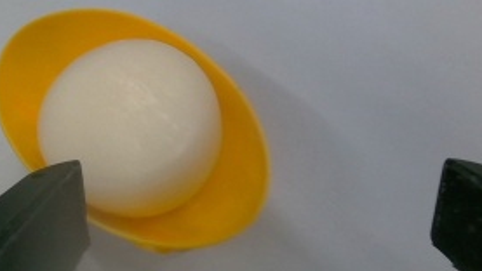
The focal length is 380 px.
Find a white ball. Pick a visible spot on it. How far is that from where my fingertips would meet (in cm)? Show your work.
Where the fingertips would meet: pixel (253, 172), depth: about 11.2 cm
White ball: pixel (131, 120), depth: about 13.1 cm
Forward = object depth - fingertip depth = 13.1 - 11.2 = 1.9 cm
Right of the fingertips: about -4.1 cm
Down from the fingertips: about -1.7 cm
Distance = sqrt(forward^2 + right^2 + down^2) = sqrt(1.9^2 + (-4.1)^2 + (-1.7)^2) = 4.8 cm
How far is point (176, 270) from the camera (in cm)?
16.9
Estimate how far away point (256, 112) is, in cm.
19.8
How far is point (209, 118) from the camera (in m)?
0.141
